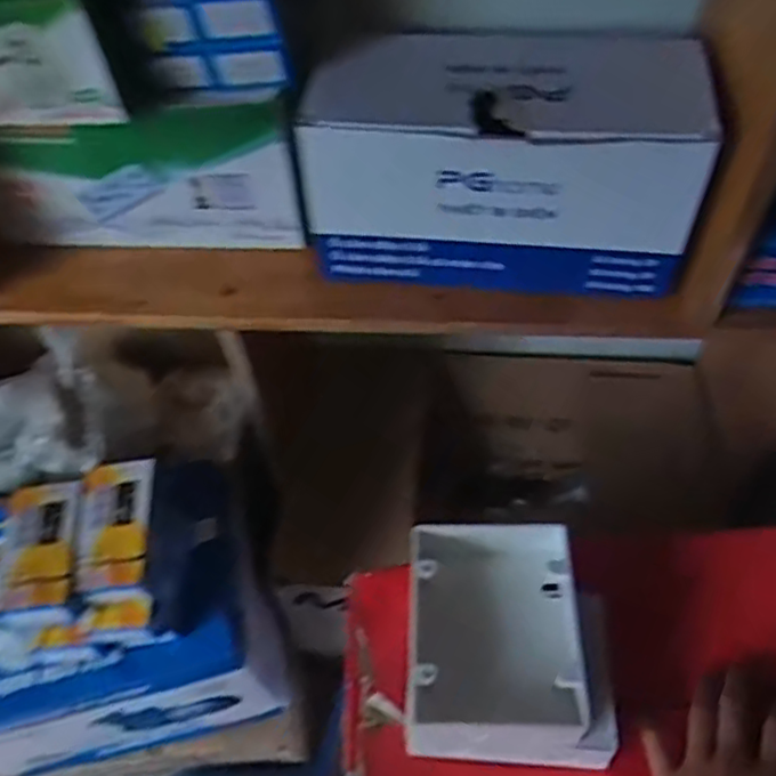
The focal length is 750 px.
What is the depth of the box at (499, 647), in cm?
51.0
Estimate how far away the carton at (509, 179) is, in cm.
58.5
